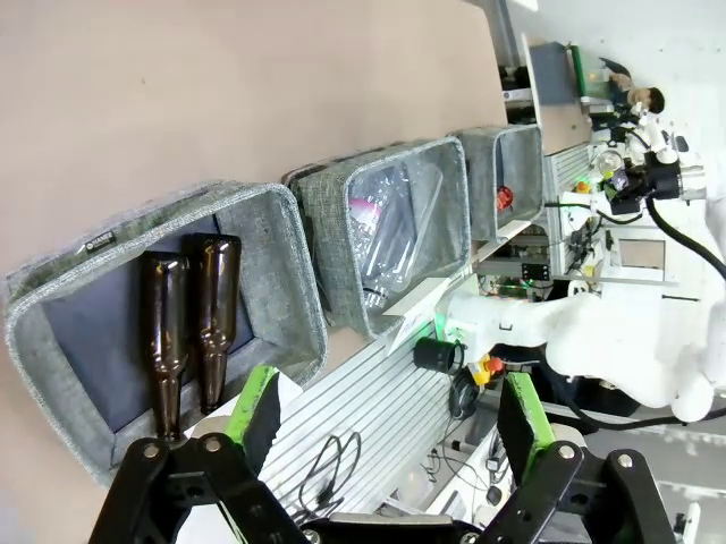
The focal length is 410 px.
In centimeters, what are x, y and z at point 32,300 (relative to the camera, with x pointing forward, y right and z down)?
(21.2, -22.1, 1.5)

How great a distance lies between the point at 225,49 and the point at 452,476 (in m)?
1.12

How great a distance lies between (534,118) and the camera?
5.983ft

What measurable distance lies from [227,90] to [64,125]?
19.6 cm

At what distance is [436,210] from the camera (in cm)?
69.3

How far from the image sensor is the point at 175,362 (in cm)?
38.0

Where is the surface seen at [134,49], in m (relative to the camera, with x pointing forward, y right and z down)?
(0.338, -0.241, -0.241)

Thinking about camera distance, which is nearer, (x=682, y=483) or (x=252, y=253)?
(x=252, y=253)

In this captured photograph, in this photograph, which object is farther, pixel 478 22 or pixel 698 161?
pixel 478 22

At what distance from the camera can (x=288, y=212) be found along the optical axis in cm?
39.1

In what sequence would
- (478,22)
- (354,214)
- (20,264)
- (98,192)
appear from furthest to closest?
(478,22) > (354,214) > (98,192) > (20,264)

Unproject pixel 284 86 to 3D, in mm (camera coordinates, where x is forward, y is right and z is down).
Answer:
(487, -102, -247)

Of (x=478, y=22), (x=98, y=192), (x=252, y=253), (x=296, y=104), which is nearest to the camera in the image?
(x=98, y=192)

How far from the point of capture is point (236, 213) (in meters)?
0.43

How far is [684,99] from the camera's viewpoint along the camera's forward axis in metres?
2.17

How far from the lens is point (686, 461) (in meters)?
1.84

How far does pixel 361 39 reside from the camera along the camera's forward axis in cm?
57.5

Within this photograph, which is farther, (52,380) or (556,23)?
(556,23)

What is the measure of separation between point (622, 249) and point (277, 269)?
2585 mm

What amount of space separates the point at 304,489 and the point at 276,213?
591 mm

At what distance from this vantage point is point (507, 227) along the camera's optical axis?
865mm

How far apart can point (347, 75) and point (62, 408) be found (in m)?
0.56

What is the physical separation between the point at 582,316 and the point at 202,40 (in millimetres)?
895
